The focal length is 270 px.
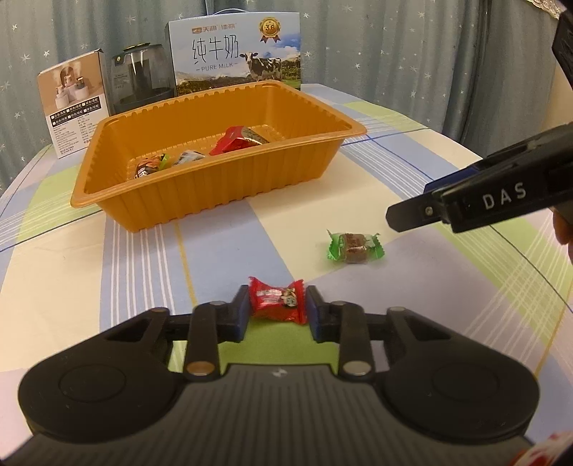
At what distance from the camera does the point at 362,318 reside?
0.287 ft

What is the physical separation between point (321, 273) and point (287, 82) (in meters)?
0.484

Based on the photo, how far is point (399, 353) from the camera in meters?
0.068

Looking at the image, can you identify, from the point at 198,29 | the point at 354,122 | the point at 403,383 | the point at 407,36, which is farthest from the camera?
the point at 407,36

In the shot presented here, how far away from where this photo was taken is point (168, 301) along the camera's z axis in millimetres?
170

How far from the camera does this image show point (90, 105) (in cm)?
36.7

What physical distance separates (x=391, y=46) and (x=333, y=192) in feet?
3.140

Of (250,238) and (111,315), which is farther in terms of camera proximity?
(250,238)

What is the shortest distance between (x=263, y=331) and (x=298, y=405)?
0.110m

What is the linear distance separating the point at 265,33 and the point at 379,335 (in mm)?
558

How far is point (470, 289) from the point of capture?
0.167 meters

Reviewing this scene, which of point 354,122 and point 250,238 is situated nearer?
point 250,238

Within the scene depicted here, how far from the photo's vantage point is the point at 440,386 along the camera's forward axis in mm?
47

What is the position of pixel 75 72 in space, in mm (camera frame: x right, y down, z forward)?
(-366, -278, 313)

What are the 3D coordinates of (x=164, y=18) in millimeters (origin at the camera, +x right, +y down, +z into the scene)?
(-266, -486, 436)

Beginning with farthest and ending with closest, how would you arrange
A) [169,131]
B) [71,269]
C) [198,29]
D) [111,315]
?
1. [198,29]
2. [169,131]
3. [71,269]
4. [111,315]

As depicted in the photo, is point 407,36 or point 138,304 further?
point 407,36

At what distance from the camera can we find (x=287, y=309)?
151 millimetres

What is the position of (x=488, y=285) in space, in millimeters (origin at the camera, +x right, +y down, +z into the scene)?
(172, 48, 166)

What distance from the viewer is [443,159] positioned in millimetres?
329

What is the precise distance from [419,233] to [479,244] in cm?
6.6

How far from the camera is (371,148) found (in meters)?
0.343

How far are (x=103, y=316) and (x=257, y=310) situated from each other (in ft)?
0.382
